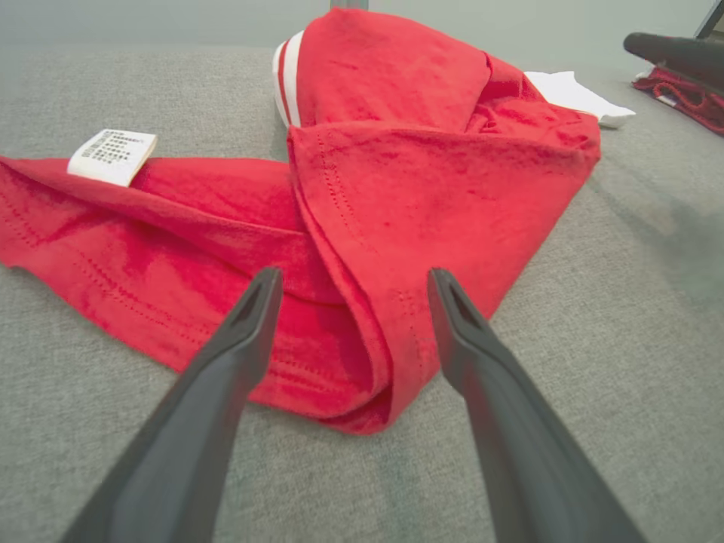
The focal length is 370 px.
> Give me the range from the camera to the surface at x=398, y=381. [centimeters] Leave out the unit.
12.6
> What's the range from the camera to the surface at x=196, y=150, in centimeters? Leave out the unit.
20.4
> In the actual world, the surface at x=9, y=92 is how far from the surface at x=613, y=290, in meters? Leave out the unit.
0.390
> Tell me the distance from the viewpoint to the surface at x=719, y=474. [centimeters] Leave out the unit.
16.0
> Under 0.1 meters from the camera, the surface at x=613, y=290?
no
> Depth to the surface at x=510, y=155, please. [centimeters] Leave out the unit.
19.1
